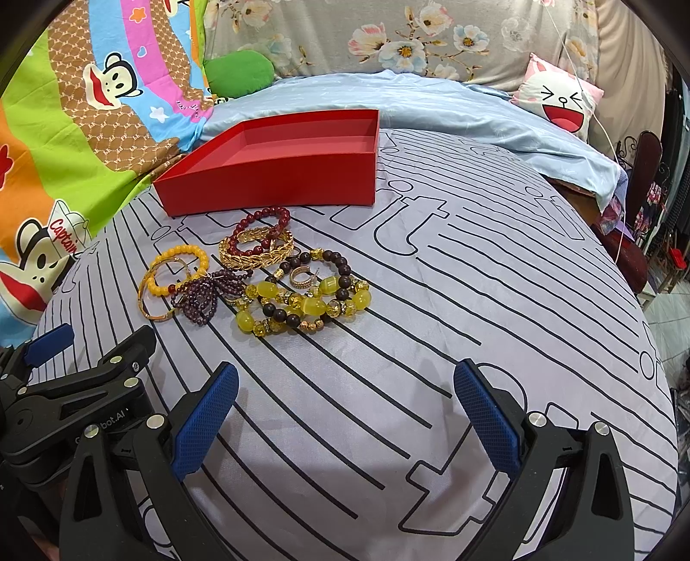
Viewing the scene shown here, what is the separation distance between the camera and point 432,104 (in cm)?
50.0

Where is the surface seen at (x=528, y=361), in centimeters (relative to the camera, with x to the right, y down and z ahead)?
(10.6, 4.1, 12.6)

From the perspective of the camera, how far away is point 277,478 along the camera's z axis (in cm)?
9.7

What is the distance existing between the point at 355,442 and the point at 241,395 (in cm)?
6.4

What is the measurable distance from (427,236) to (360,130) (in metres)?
0.277

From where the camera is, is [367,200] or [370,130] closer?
[367,200]

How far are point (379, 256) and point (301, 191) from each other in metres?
0.096

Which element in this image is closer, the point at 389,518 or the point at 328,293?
the point at 389,518

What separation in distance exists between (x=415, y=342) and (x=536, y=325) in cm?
8.5

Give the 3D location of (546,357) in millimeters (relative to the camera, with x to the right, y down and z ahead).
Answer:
(121, 40, 125)

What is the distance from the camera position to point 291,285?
6.99 inches

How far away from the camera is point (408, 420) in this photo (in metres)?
0.114

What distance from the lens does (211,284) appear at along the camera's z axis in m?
0.168

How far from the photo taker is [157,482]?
0.039 m

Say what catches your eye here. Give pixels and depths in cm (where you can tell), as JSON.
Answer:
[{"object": "white cartoon pillow", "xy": [556, 99]}, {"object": "empty red box", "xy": [276, 181], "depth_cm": 21.9}, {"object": "yellow bead bracelet", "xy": [158, 287]}, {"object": "light blue sheet", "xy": [453, 104], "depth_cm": 52.8}, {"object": "dark red bead bracelet", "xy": [248, 220]}, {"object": "gold leaf bangle", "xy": [255, 259]}]

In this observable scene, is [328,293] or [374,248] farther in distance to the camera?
[374,248]

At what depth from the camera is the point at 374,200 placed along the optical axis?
24.0cm

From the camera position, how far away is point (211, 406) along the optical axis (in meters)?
0.084
